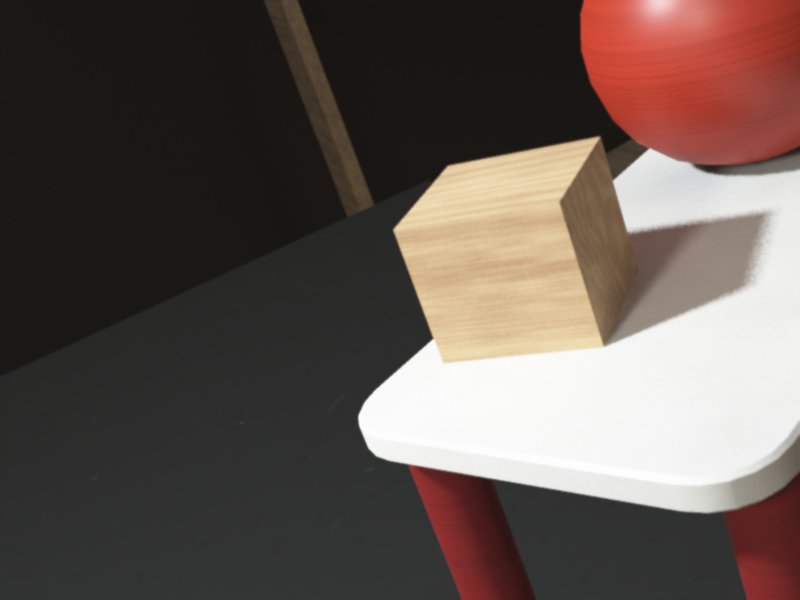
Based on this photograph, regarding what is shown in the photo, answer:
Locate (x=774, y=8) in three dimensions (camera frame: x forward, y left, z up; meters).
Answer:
(0.280, -0.090, 0.070)

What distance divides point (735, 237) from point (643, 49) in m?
0.053

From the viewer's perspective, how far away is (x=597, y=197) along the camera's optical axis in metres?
0.267

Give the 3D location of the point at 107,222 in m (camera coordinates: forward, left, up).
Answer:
(2.915, 0.729, 0.193)

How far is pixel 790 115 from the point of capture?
294mm

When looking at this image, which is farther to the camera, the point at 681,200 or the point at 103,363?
the point at 103,363

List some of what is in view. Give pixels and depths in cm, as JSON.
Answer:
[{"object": "block", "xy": [520, 253], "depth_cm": 25.5}]

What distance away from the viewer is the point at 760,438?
210 millimetres

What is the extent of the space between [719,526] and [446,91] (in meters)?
2.856

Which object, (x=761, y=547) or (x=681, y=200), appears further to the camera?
(x=681, y=200)

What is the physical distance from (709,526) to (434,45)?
2841 millimetres

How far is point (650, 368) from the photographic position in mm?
244

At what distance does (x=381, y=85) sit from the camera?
322.5 centimetres

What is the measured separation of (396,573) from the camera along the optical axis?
61.8 cm

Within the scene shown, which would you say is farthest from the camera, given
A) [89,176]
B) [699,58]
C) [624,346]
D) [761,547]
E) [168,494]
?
[89,176]

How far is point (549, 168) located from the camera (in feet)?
0.873

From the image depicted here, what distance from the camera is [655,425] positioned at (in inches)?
8.85

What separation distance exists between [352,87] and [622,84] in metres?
2.930
